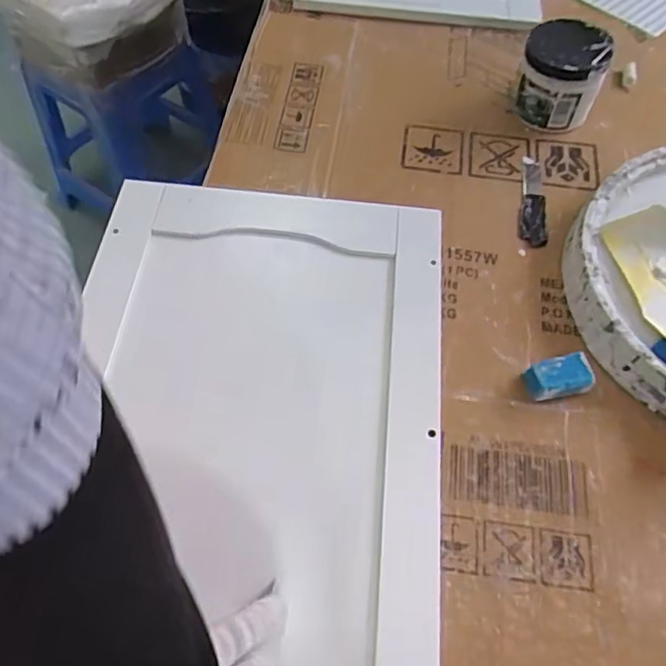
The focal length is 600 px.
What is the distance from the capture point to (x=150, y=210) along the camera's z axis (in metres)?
0.545

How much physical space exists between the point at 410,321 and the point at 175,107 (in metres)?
1.257

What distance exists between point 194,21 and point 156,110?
0.268 m

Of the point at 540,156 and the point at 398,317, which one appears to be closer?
the point at 398,317

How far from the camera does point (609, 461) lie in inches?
17.50

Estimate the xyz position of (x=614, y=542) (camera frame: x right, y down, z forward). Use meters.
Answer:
(0.195, 0.145, 0.418)

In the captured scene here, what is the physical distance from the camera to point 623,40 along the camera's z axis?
2.114 ft

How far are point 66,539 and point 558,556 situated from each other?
0.323m

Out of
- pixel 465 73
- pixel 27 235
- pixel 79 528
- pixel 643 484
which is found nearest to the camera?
pixel 27 235

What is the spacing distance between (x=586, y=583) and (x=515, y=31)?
559 millimetres

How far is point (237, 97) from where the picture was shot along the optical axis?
0.634 m

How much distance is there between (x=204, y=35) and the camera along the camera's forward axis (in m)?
1.366

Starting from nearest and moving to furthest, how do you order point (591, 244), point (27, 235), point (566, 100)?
point (27, 235), point (591, 244), point (566, 100)

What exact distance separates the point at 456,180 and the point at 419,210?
0.061 m

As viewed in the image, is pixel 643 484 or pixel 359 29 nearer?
pixel 643 484

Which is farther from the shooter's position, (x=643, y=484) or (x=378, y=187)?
(x=378, y=187)

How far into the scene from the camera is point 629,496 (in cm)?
43.3

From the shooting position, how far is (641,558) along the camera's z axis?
41.3 centimetres

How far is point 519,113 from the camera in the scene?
595mm

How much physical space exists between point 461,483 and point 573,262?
0.688 ft

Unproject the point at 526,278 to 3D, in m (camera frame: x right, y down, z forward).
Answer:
(0.167, -0.047, 0.522)

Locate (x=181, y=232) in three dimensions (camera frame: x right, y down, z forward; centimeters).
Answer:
(-13.5, -8.9, 53.7)

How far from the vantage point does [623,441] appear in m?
0.451
